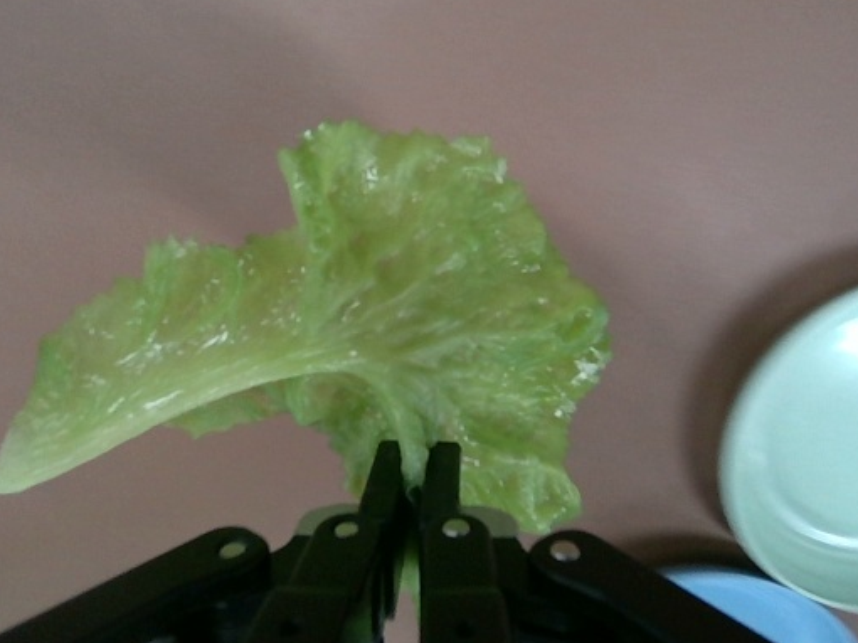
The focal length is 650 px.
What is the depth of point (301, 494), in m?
0.37
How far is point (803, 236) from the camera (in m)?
0.33
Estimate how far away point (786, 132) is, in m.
0.32
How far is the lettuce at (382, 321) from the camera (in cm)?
15.9
